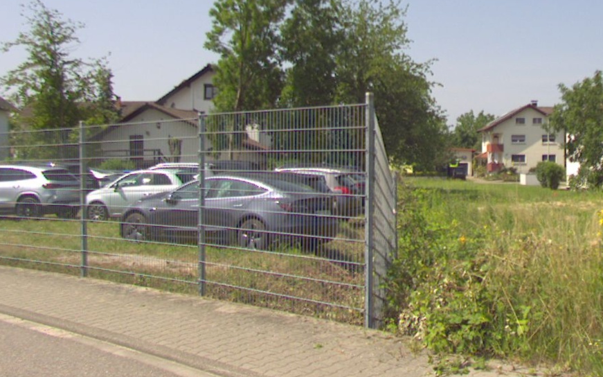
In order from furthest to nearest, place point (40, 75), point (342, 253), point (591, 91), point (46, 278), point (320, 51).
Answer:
point (320, 51)
point (40, 75)
point (591, 91)
point (342, 253)
point (46, 278)

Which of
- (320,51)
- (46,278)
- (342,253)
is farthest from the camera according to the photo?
(320,51)

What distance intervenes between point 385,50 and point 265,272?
3638 centimetres

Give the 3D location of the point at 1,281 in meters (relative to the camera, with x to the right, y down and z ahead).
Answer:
(-3.83, 1.15, 9.75)

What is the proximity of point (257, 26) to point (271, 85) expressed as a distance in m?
4.12

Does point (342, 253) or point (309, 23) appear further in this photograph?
point (309, 23)

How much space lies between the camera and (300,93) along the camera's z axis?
4511 centimetres

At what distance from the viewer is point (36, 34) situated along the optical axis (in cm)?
4695

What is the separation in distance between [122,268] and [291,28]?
3462 centimetres

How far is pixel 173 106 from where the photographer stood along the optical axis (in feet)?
208

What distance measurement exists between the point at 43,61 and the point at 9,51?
1.95m

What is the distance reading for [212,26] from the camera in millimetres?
41546

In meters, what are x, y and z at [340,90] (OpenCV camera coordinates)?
(2.78, -6.53, 47.26)

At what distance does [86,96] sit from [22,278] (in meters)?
43.1

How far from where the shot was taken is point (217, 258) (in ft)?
38.9

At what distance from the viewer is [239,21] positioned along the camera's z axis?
42590 millimetres

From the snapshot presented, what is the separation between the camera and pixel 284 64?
44851 millimetres

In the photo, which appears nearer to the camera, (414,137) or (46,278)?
(46,278)

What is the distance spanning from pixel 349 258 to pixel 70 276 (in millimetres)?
5512

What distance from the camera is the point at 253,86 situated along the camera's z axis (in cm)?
4511

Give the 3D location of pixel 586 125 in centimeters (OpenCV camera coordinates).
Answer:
(1848, -395, 4247)

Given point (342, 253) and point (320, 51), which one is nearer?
point (342, 253)

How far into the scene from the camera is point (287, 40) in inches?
1745
